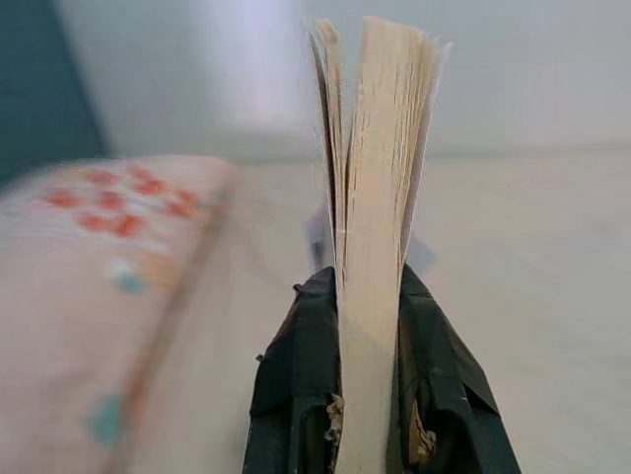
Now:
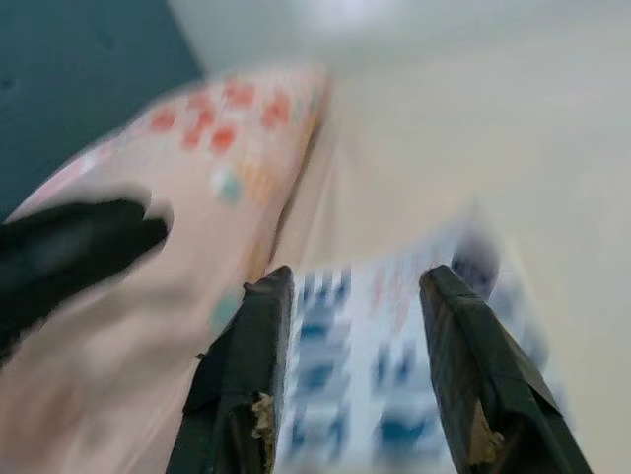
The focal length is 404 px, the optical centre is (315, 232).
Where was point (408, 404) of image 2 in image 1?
out of view
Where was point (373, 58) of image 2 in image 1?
[272, 158]
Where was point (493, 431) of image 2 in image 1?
on the gripper
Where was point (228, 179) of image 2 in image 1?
[127, 268]
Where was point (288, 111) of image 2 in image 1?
[192, 203]
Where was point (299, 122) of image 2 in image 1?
[200, 215]
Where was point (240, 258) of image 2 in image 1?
[130, 351]
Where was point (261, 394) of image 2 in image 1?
on the gripper
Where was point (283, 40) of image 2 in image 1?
[191, 126]
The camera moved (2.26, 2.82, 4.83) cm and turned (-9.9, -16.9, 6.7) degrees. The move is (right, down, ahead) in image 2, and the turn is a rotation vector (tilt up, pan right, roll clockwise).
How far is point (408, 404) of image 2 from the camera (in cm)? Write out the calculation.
Match in image 1: out of view, so can't triangulate
Depth by eye ≈ 22.6 cm
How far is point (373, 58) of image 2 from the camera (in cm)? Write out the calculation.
Match in image 1: (272, 158)
Lens distortion: small
With the camera's turn undone = (272, 158) rotated by (9.9, 16.9, -6.7) degrees = (380, 80)
Shift in y = 80 − 58 = 22 px
Pixels from centre = 80 − 232 = -152 px
Depth = (focal length × move down − pixels from centre × move ahead) / shift = (404 × 2.82 − (-152) × 4.83) / 22 = (1139.28 − (-734.16)) / 22 = 1873.44 / 22 = 85.2 cm
